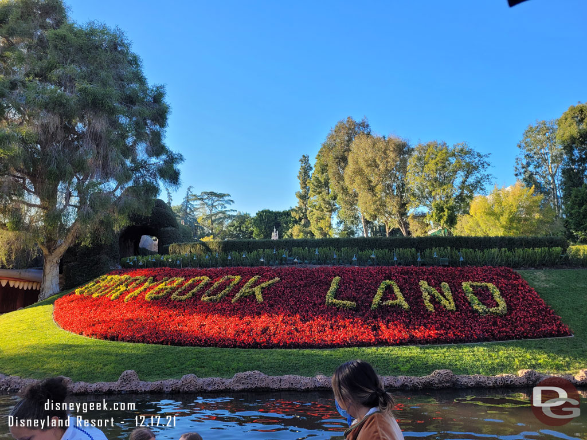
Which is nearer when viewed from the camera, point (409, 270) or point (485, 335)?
point (485, 335)

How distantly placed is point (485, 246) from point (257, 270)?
8603mm

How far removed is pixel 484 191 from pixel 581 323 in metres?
22.4

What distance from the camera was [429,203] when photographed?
101 feet

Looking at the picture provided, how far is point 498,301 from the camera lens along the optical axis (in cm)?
1095

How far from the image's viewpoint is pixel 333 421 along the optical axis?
224 inches

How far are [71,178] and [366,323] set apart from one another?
13.6 meters

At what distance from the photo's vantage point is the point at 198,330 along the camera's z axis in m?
10.4

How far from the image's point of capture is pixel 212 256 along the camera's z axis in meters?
17.1

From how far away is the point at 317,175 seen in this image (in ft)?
135

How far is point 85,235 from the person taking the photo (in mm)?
17859

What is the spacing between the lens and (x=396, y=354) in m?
8.64

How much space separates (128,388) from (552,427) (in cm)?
681

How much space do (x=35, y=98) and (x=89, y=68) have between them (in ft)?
10.9

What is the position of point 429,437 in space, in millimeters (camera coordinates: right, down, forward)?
(1712, 2748, 5062)

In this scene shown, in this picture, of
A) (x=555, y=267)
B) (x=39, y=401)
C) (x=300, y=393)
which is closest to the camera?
(x=39, y=401)

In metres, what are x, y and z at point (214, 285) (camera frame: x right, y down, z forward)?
(-2.65, 2.17, 13.40)

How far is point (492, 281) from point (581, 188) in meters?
18.5

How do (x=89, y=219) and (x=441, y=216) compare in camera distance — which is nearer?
(x=89, y=219)

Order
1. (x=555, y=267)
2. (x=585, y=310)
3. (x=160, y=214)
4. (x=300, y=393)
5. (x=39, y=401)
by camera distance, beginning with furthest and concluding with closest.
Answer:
(x=160, y=214), (x=555, y=267), (x=585, y=310), (x=300, y=393), (x=39, y=401)

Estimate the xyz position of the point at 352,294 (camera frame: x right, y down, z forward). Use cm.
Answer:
(172, 215, 1162)

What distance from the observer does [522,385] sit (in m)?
7.38

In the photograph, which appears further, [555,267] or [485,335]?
[555,267]
